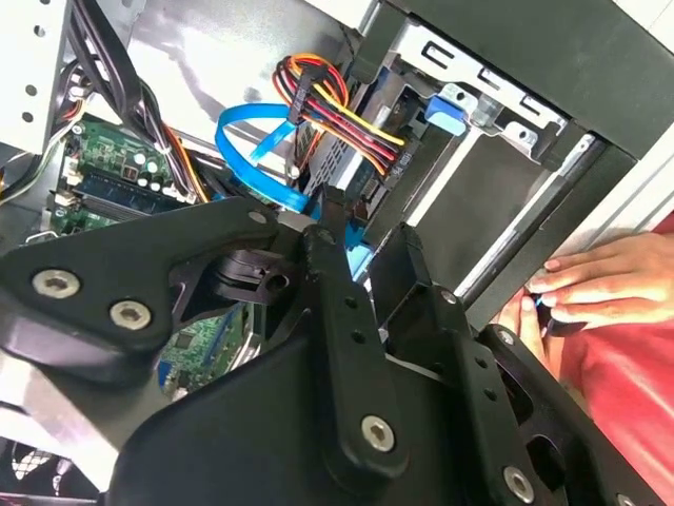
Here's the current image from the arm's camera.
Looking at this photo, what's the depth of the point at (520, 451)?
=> 72 mm.
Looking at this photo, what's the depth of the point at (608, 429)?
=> 589 mm.
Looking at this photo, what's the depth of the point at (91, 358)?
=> 62 mm.
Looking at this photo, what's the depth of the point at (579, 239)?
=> 435 mm.
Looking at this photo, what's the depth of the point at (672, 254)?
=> 394 mm.
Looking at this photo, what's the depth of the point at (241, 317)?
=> 359 mm.
